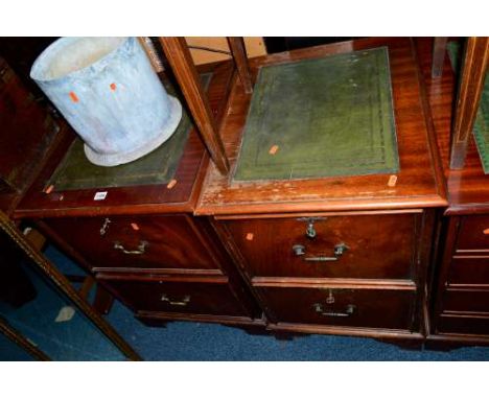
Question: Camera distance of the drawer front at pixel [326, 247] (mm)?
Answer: 1105 mm.

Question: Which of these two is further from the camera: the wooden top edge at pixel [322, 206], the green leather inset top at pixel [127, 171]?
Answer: It's the green leather inset top.

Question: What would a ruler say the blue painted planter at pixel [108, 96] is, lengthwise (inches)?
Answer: It measures roughly 12.9 in.

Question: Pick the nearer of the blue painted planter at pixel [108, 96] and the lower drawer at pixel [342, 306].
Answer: The blue painted planter, I think.

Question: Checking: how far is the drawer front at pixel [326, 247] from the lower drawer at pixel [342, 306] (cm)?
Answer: Roughly 27.8 cm.

